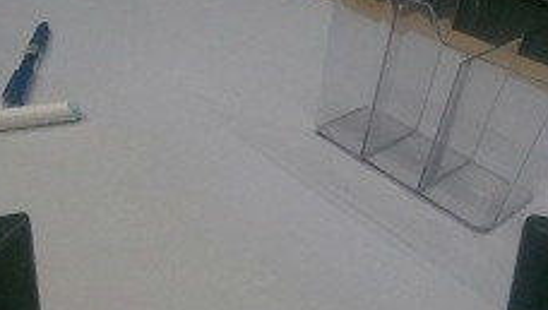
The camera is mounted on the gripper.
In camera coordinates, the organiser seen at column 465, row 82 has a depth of 10.2 in.
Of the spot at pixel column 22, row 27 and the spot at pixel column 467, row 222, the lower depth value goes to the spot at pixel column 467, row 222.
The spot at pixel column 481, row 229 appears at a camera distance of 11.4 in.
